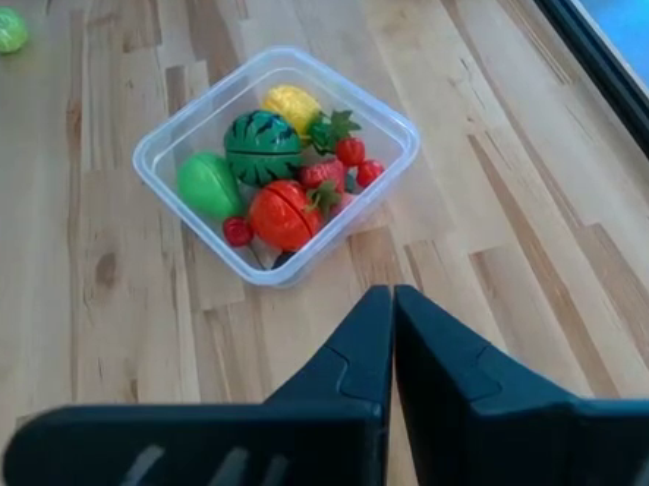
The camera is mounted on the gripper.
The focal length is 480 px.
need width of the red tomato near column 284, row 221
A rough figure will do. Approximately 51 mm
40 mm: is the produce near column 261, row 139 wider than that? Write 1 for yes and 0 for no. 1
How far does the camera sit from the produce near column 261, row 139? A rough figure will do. Approximately 365 mm
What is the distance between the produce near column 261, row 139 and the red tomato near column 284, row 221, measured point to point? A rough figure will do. Approximately 67 mm
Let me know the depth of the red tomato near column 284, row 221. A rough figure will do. Approximately 350 mm
